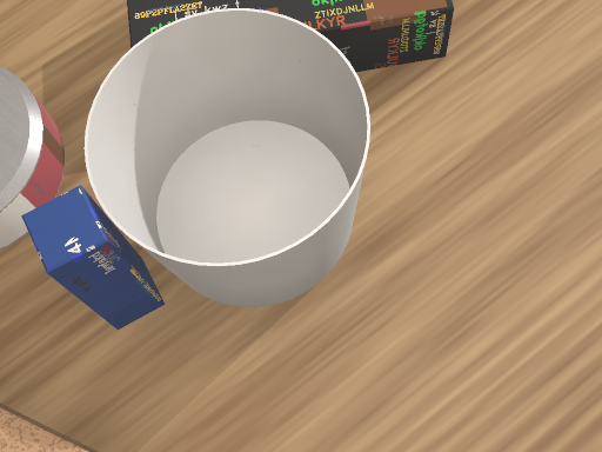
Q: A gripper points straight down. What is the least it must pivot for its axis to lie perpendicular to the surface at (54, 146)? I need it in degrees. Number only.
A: 90
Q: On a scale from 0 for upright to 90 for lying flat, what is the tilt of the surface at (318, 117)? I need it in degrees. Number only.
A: 5
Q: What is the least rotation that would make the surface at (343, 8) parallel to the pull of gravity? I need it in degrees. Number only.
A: 90
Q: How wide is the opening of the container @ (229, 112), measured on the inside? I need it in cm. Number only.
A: 10
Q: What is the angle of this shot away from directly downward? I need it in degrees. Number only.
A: 21
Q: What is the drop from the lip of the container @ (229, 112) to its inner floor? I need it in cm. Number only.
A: 7
